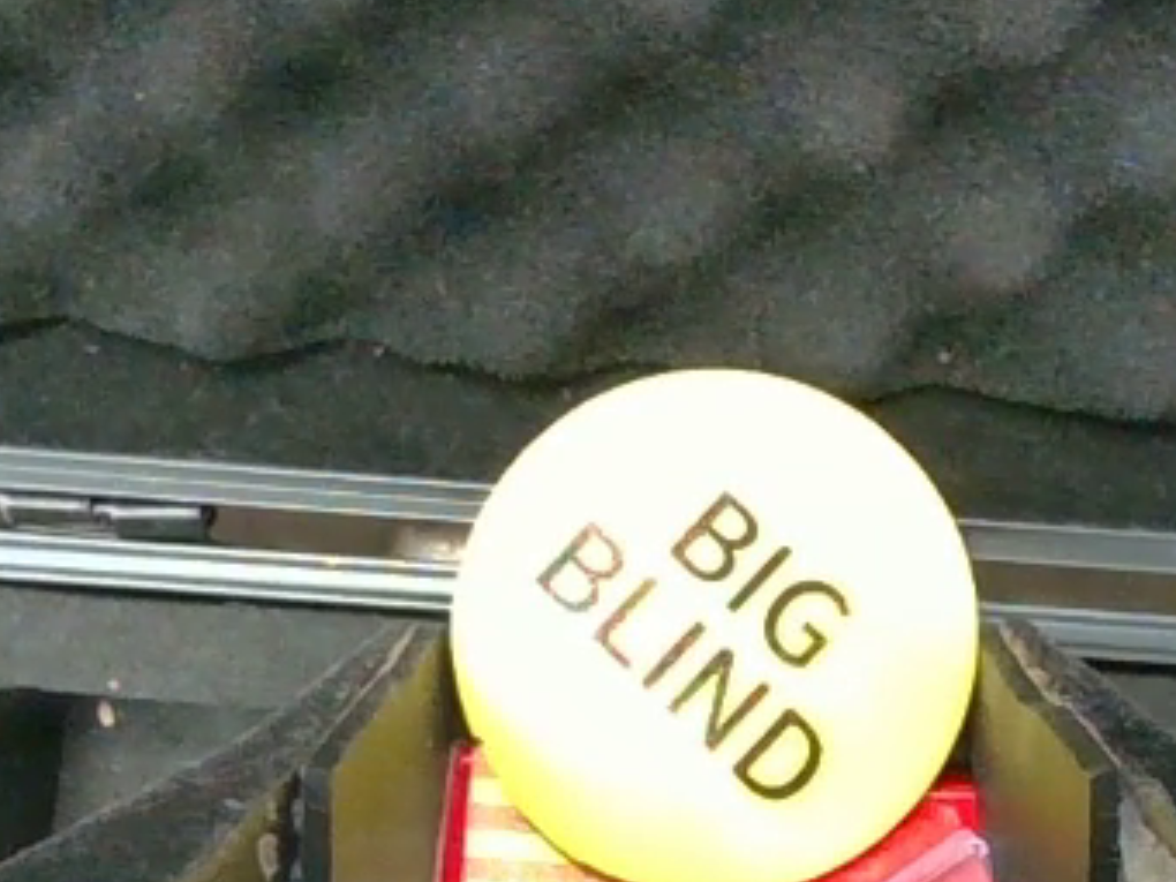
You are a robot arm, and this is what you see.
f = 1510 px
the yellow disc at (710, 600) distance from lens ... 14.2 centimetres
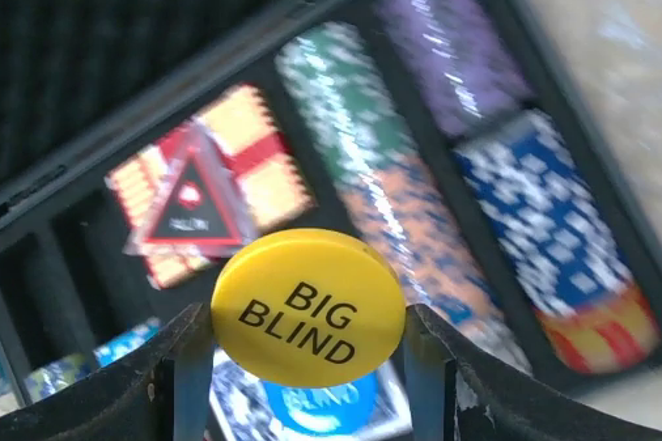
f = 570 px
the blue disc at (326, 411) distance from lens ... 24.3 centimetres
